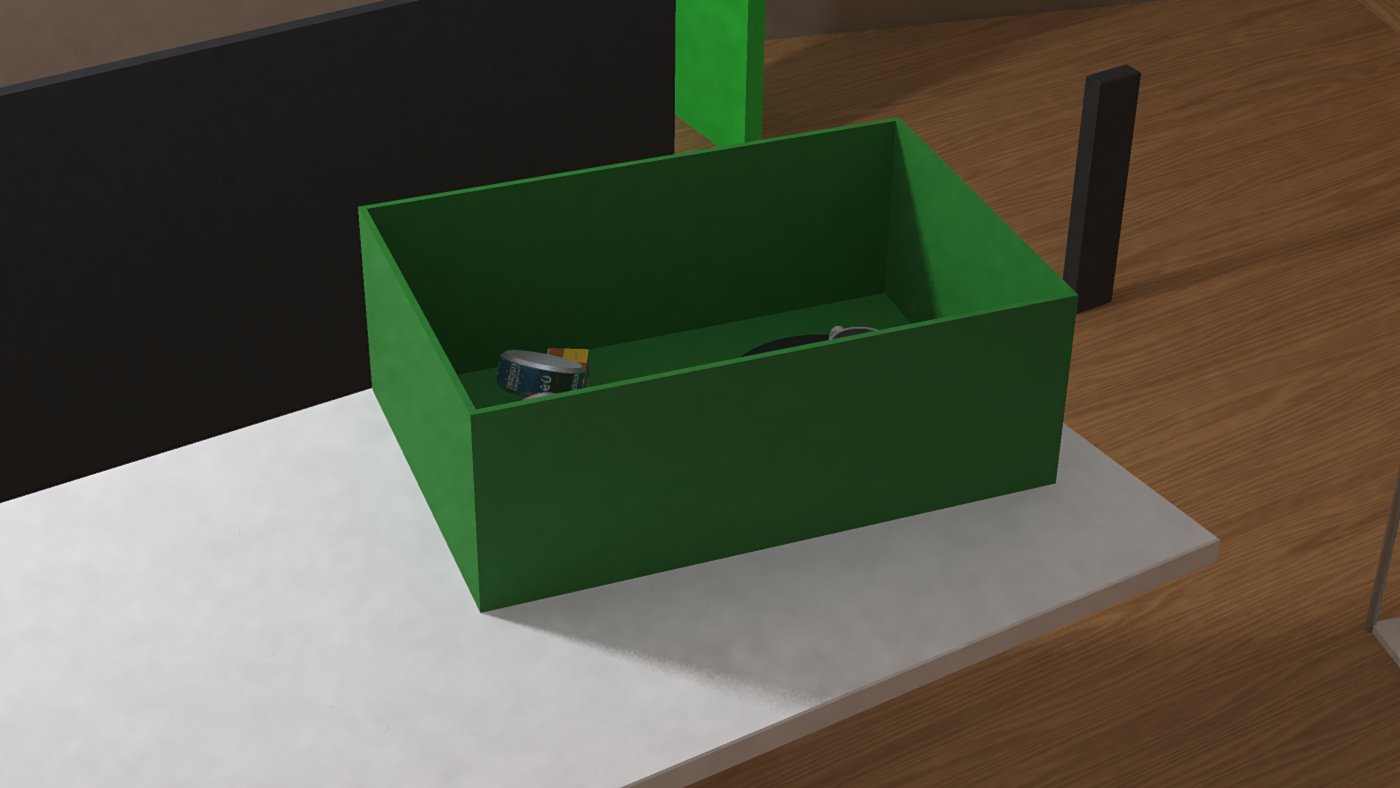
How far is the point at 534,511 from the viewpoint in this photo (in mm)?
2086

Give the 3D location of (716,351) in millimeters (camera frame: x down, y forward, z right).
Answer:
(-46, 2503, 18)

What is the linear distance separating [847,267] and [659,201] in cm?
25.7

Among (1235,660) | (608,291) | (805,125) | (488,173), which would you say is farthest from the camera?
(805,125)

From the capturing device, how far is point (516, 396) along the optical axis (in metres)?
2.42

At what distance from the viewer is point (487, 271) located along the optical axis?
2.40 metres

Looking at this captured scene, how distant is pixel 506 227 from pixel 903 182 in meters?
0.44

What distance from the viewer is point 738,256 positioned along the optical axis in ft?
8.23

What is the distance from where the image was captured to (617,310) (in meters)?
2.49

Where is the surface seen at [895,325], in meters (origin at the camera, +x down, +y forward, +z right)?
(-0.076, 2.553, 0.217)

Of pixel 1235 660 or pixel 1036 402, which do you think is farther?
pixel 1235 660

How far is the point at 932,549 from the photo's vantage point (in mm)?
2215

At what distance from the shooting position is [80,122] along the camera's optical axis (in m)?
2.51

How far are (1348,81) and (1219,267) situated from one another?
3.168ft

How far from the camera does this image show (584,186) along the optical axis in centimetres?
239.1

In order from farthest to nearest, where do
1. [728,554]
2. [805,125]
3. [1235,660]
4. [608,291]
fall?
[805,125]
[1235,660]
[608,291]
[728,554]

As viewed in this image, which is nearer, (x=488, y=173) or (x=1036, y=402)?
(x=1036, y=402)

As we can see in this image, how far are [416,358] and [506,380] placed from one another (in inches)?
4.24

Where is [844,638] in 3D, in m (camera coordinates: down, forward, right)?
(0.223, 2.101, 0.132)

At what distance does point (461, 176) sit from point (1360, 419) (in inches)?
77.18

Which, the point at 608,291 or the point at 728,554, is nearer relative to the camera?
the point at 728,554

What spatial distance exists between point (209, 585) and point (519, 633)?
0.989ft

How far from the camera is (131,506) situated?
225.6cm
